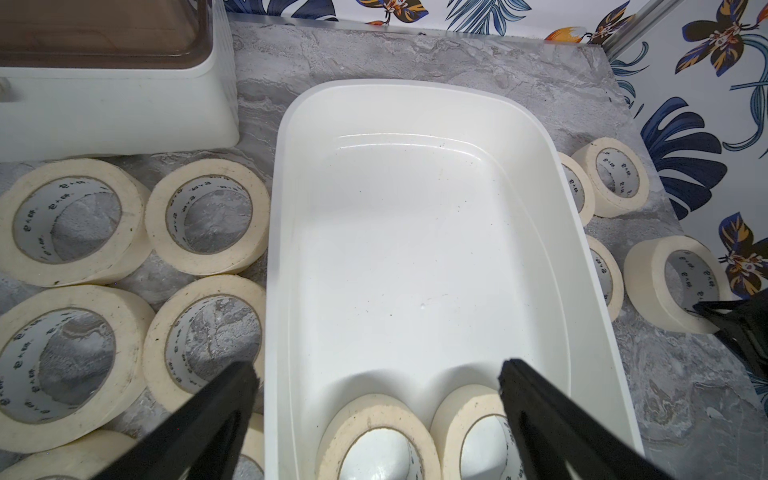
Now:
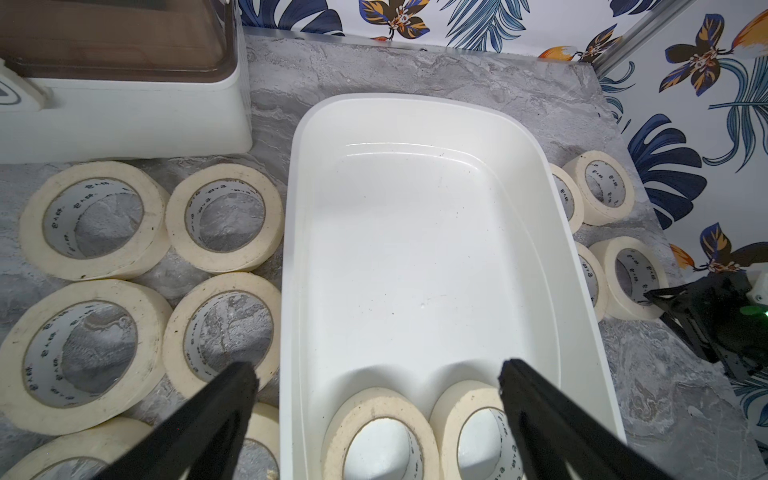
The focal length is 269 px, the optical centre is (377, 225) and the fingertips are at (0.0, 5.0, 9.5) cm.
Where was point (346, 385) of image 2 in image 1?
[342, 391]
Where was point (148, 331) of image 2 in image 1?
[127, 339]
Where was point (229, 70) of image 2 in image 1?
[204, 55]
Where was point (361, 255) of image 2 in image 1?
[357, 254]
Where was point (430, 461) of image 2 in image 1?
[430, 474]
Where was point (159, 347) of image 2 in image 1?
[139, 356]
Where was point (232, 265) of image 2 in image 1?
[217, 267]
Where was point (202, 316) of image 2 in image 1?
[187, 321]
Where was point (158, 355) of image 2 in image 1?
[138, 365]
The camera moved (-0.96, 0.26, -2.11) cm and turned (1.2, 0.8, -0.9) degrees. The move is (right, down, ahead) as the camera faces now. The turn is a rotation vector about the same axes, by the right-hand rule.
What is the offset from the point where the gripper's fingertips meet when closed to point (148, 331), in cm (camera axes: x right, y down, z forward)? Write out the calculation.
Match in image 1: (127, 339)
Lens distortion: small
Corrected for the turn = (127, 339) rotated by (-1.2, -0.8, 0.9) degrees = (116, 343)
Parallax in x = 116 - 148 = -32 px
Pixels from centre = 116 - 377 = -261 px
Depth = (focal length * move right - pixels from centre * move ahead) / parallax = (269 * (-0.96) - (-261) * (-2.11)) / (-32) = (-258.24 - 550.71) / (-32) = -808.95 / (-32) = 25.3 cm
Right of the camera: about -21.6 cm
Down from the camera: about 9.4 cm
From the fingertips = (right, down, depth) - fingertips = (-21.6, 9.4, 25.3) - (0.0, 5.0, 9.5) = (-21.6, 4.4, 15.8) cm
Between the fingers? no
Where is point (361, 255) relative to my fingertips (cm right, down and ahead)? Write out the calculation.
Match in image 1: (357, 254)
Lens distortion: small
Corrected for the turn = (357, 254) rotated by (-1.2, -0.8, 0.9) degrees = (353, 259)
Parallax in x = 353 - 361 = -8 px, too small to triangulate
Depth: about 34.9 cm
Right of the camera: about -2.1 cm
Down from the camera: about 3.7 cm
From the fingertips = (right, down, depth) - fingertips = (-2.1, 3.7, 34.9) - (0.0, 5.0, 9.5) = (-2.1, -1.3, 25.4) cm
Between the fingers? no
